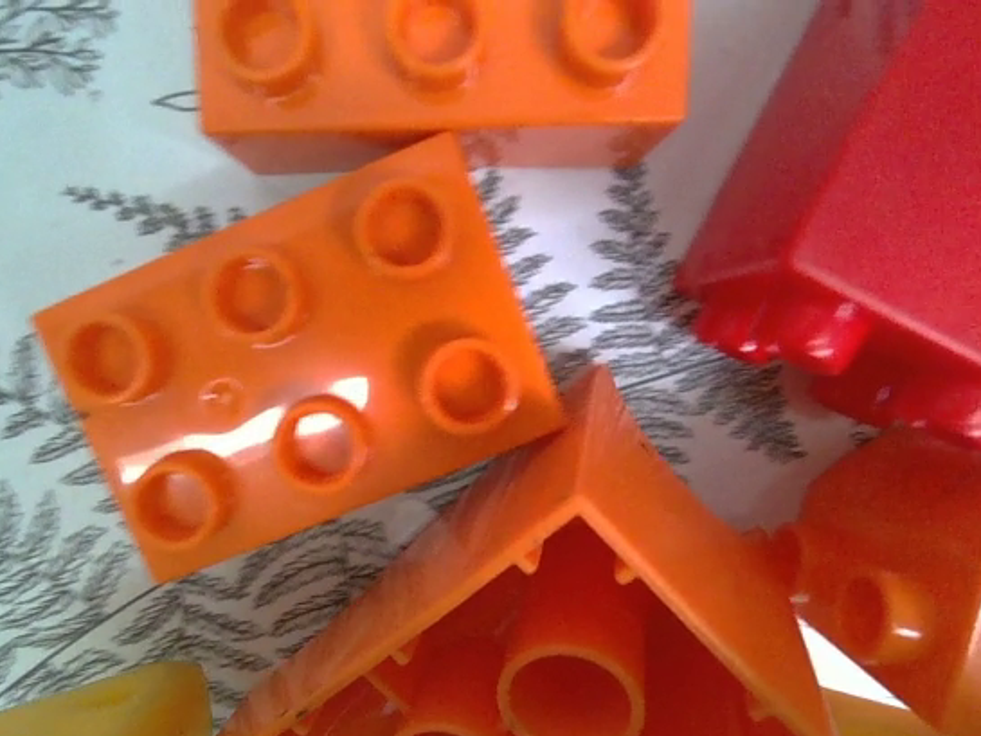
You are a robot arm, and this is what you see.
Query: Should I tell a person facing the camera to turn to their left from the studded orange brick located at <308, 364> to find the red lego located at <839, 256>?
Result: yes
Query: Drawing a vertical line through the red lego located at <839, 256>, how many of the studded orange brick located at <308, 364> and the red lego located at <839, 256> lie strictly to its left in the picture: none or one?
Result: one
